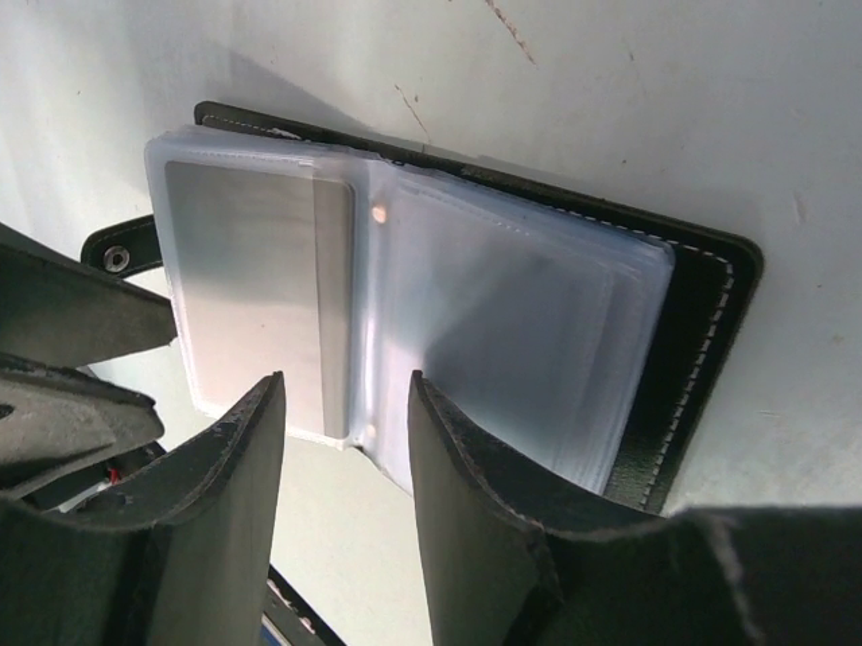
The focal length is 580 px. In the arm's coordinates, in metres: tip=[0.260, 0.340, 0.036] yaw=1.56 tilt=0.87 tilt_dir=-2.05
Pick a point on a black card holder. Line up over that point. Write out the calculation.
Black card holder: pixel (717, 272)
Where the gripper would land: (390, 362)
Error right in the picture: about 0.066 m
Error up in the picture: about 0.049 m
Picture right, in the arm's axes = (cos(yaw), sin(yaw)) = (cos(1.56), sin(1.56)) = (0.011, 1.000)
Picture up, in the arm's axes = (-sin(yaw), cos(yaw)) = (-1.000, 0.011)
Move = error right * picture right + error up * picture up = 0.066 * (0.011, 1.000) + 0.049 * (-1.000, 0.011) = (-0.048, 0.067) m
Target = tip + move = (0.260, 0.340) + (-0.048, 0.067) = (0.212, 0.407) m
Distance to move = sqrt((-0.048)^2 + 0.067^2) = 0.082 m
Lined up before the move (within 0.02 m)? 0.082 >= 0.02, so no
